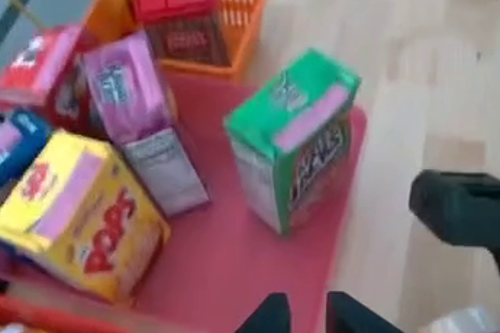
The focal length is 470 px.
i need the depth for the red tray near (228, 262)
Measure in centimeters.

36.3

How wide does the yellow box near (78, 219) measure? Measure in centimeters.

7.6

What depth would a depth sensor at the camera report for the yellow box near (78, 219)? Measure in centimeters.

26.1

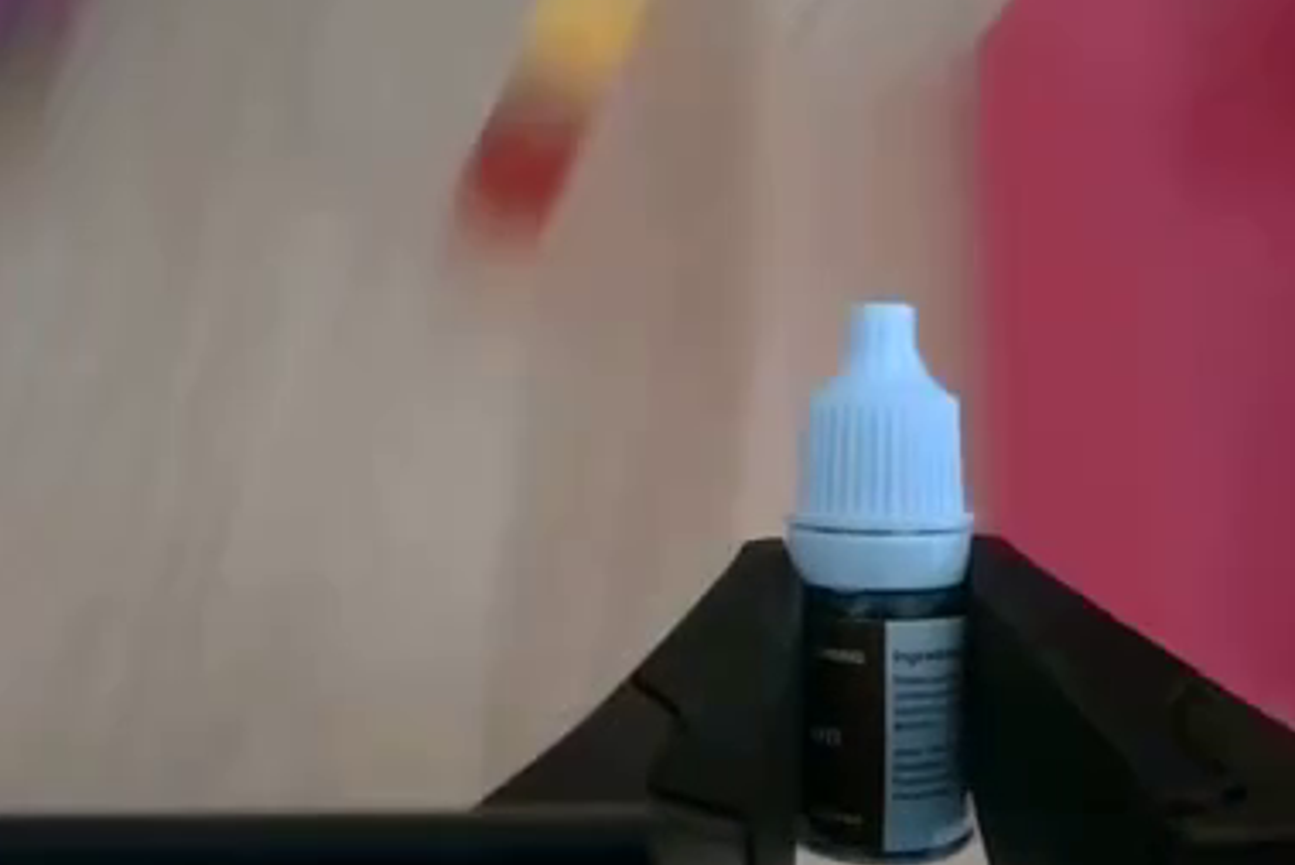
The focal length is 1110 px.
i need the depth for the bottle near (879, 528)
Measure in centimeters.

9.3

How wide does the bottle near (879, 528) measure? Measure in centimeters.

1.4

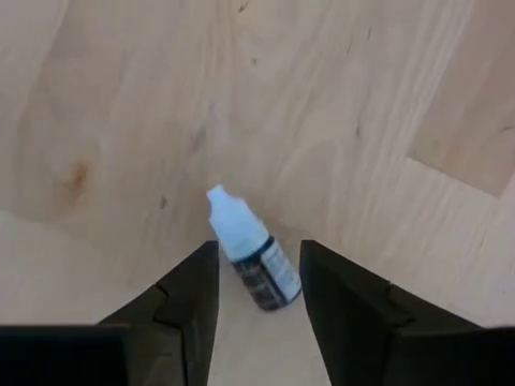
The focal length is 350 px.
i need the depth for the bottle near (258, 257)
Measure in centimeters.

12.1

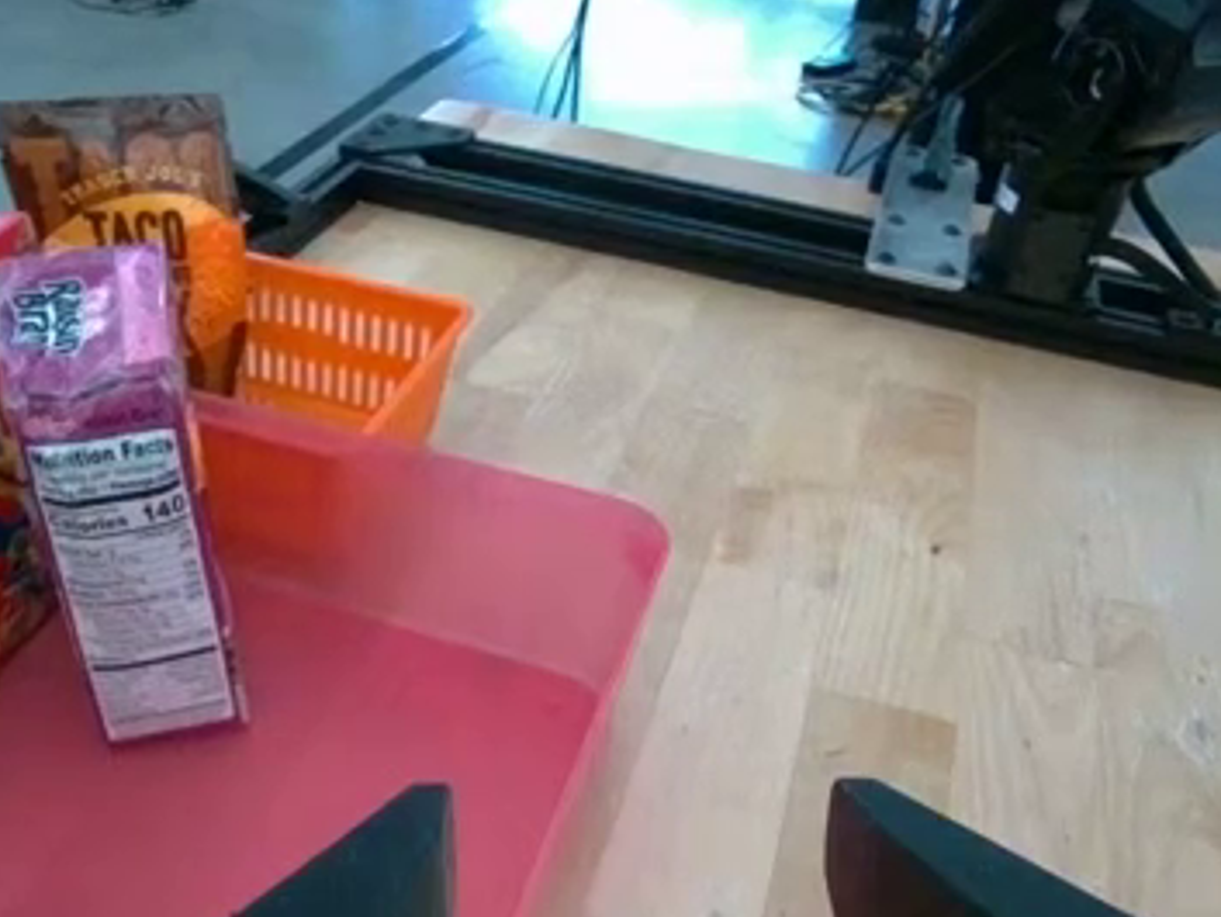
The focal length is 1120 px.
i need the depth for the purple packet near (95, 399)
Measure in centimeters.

24.8

